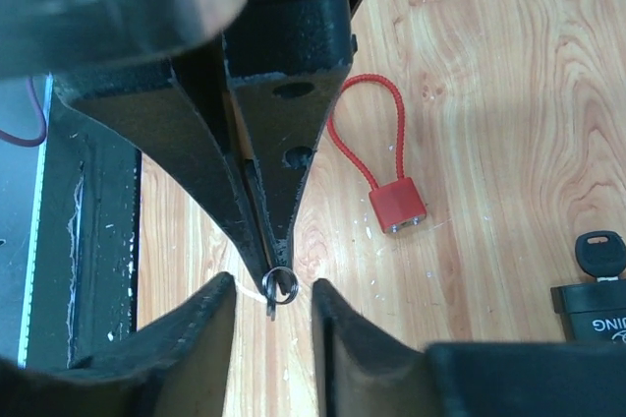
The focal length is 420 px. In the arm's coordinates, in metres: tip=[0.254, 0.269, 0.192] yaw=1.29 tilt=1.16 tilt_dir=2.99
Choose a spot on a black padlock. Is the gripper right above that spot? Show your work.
Black padlock: pixel (615, 310)
Going straight down, the gripper lands at: (281, 289)
Offset right in the picture ≈ 0.159 m
Offset up in the picture ≈ -0.002 m
Picture right, in the arm's axes = (cos(yaw), sin(yaw)) = (cos(1.29), sin(1.29)) = (0.277, 0.961)
Picture up, in the arm's axes = (-sin(yaw), cos(yaw)) = (-0.961, 0.277)
Move = offset right * picture right + offset up * picture up = 0.159 * (0.277, 0.961) + (-0.002) * (-0.961, 0.277) = (0.046, 0.152) m
Target = tip + move = (0.254, 0.269) + (0.046, 0.152) = (0.300, 0.421) m
Distance to move = sqrt(0.046^2 + 0.152^2) = 0.159 m
Lined up (within 0.02 m)? 0.159 >= 0.02, so no
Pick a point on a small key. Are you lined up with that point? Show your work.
Small key: pixel (600, 251)
Going straight down, the gripper lands at: (281, 289)
Offset right in the picture ≈ 0.161 m
Offset up in the picture ≈ 0.034 m
Picture right, in the arm's axes = (cos(yaw), sin(yaw)) = (cos(1.29), sin(1.29)) = (0.277, 0.961)
Picture up, in the arm's axes = (-sin(yaw), cos(yaw)) = (-0.961, 0.277)
Move = offset right * picture right + offset up * picture up = 0.161 * (0.277, 0.961) + 0.034 * (-0.961, 0.277) = (0.012, 0.164) m
Target = tip + move = (0.254, 0.269) + (0.012, 0.164) = (0.266, 0.433) m
Distance to move = sqrt(0.012^2 + 0.164^2) = 0.164 m
Lined up (within 0.02 m)? 0.164 >= 0.02, so no
